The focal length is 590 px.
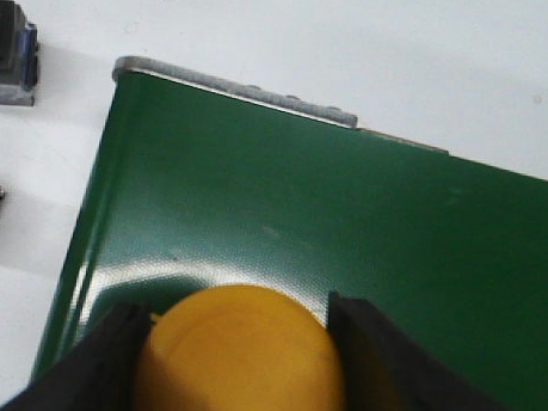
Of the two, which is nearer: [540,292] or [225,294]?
[225,294]

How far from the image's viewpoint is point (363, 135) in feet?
0.636

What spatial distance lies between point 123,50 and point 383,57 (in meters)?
0.120

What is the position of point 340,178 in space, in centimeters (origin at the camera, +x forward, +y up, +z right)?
(19.0, 0.9, 2.1)

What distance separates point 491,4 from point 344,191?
163 millimetres

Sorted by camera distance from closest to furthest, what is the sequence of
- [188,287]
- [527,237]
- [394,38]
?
[188,287]
[527,237]
[394,38]

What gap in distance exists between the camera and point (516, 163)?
28.3 cm

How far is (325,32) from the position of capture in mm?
277

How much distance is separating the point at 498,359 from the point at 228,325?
11.6 cm

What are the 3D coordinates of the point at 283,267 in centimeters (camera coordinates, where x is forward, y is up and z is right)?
(18.2, -1.9, 0.3)

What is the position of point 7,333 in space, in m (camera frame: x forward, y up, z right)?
(0.228, -0.051, -0.106)

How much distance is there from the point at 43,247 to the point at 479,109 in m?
0.206

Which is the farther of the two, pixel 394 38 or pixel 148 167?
pixel 394 38

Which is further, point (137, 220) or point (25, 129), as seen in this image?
point (25, 129)

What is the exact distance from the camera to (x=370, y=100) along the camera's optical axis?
27.5 centimetres

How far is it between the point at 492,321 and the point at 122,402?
5.36 inches

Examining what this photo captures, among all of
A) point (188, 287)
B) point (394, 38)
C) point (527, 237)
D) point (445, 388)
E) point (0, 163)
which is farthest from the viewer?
point (394, 38)

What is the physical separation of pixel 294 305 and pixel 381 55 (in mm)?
194

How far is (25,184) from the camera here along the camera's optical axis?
0.240m

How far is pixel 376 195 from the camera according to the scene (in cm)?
19.1

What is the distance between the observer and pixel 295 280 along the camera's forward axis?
0.182 m

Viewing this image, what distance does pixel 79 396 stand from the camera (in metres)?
0.075

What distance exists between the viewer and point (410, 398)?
3.06 inches
